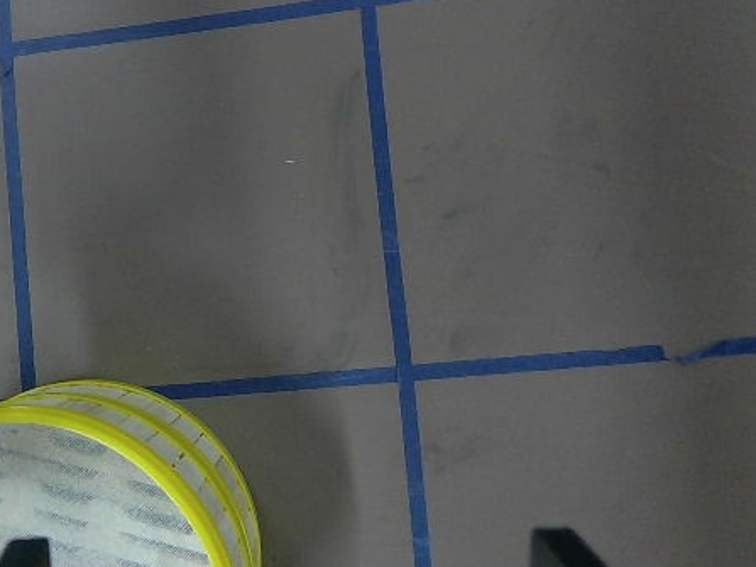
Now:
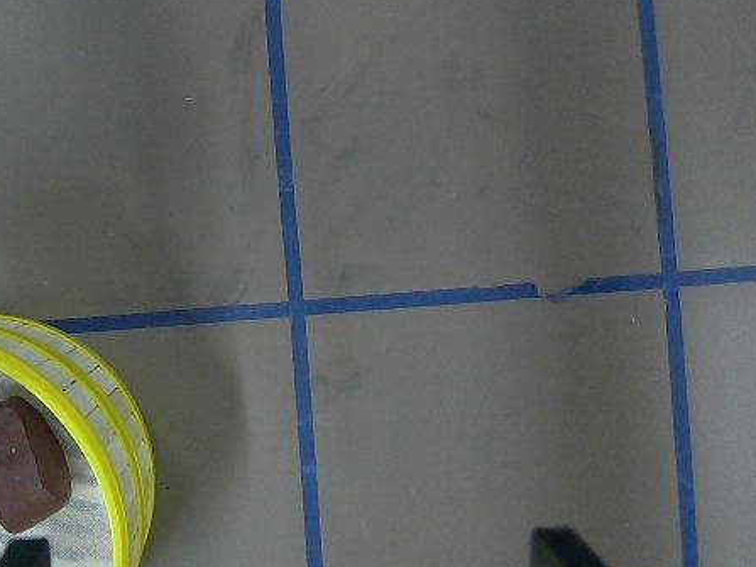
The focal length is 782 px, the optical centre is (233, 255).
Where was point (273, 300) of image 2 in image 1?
[380, 365]
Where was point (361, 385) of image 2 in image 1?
[475, 454]
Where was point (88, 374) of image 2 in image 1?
[194, 445]
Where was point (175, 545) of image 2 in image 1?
out of view
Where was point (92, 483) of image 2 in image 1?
[202, 560]
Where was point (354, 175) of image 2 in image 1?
[462, 235]
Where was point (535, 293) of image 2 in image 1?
[661, 356]
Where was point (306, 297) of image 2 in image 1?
[415, 361]
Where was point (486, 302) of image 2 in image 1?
[608, 366]
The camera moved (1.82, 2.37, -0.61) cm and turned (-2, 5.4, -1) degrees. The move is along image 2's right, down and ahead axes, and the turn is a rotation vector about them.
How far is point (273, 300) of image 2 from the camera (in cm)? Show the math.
Match in image 1: (380, 365)
Lens distortion: small
Corrected for the turn = (380, 365) rotated by (2, -5.4, 1) degrees = (303, 338)
Disparity in y = 338 - 300 = 38 px
Pixels from centre = 338 - 255 = 83 px
Depth = (focal length * move down - pixels from centre * move ahead) / disparity = (782 * 2.37 - 83 * (-0.61)) / 38 = (1853.34 - (-50.63)) / 38 = 1903.97 / 38 = 50.1 cm
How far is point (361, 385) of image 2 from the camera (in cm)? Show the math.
Match in image 1: (475, 454)
Lens distortion: small
Corrected for the turn = (475, 454) rotated by (2, -5.4, 1) degrees = (392, 424)
Disparity in y = 424 - 385 = 39 px
Pixels from centre = 424 - 255 = 169 px
Depth = (focal length * move down - pixels from centre * move ahead) / disparity = (782 * 2.37 - 169 * (-0.61)) / 39 = (1853.34 - (-103.09)) / 39 = 1956.43 / 39 = 50.2 cm
